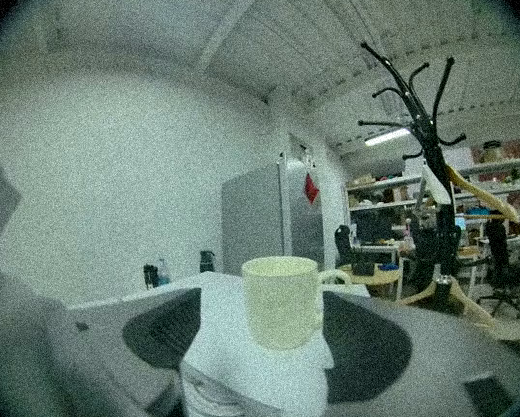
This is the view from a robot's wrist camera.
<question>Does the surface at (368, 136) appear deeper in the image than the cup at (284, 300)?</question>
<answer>yes</answer>
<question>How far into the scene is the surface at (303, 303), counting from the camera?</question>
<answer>approximately 0.4 feet</answer>
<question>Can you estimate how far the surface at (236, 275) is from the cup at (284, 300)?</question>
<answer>approximately 2.8 feet</answer>
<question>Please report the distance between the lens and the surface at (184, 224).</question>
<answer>approximately 3.0 feet</answer>
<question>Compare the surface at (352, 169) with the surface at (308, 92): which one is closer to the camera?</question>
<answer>the surface at (308, 92)</answer>
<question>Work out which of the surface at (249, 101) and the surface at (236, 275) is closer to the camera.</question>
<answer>the surface at (236, 275)</answer>
